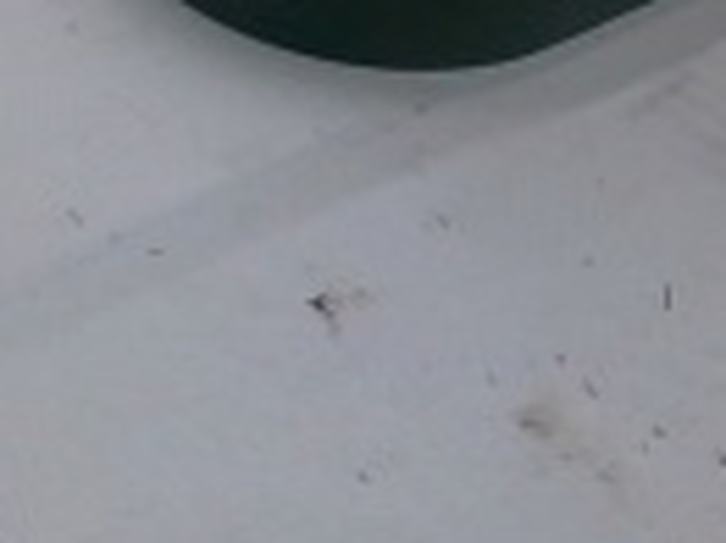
more distant of pixel [479, 440] / pixel [529, 47] = pixel [529, 47]
the black oval tray @ [418, 8] z distance from camera (centimeters) = 30.9
pixel [617, 135] depth estimate (centimeters) = 31.4
